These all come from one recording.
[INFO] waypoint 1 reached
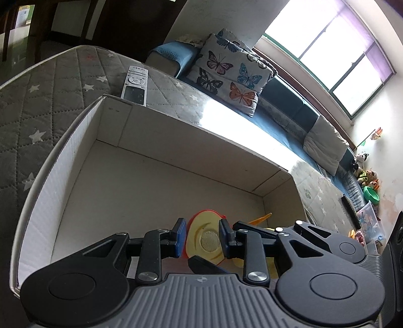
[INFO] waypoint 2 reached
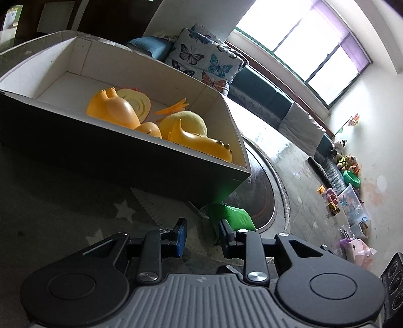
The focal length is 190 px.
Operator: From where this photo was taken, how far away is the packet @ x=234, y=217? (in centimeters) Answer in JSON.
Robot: {"result_cm": 19.8}
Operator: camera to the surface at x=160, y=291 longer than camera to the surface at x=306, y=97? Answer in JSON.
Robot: {"result": false}
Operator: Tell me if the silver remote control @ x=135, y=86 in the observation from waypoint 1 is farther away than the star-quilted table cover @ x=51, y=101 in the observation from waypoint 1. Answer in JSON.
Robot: {"result": true}
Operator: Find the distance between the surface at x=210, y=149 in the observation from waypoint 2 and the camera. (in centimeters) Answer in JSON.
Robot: {"result_cm": 17.8}
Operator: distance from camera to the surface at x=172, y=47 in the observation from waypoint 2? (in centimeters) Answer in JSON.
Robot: {"result_cm": 129.5}
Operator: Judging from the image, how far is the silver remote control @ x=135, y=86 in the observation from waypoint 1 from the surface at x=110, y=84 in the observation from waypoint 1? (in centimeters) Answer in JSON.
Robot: {"result_cm": 5.3}
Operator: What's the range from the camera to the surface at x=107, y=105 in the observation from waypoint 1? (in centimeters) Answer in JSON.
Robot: {"result_cm": 16.3}
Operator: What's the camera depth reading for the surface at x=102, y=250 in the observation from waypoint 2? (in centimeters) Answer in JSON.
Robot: {"result_cm": 7.5}
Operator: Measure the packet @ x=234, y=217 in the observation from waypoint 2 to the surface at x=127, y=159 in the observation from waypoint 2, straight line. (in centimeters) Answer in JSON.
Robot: {"result_cm": 12.4}
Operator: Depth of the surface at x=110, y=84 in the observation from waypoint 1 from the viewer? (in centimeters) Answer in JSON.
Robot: {"result_cm": 29.0}
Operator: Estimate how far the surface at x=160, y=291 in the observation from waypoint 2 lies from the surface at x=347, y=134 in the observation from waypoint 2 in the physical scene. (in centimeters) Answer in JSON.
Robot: {"result_cm": 291.1}
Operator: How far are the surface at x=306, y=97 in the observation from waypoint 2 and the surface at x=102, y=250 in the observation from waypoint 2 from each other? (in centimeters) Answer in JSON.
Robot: {"result_cm": 298.4}
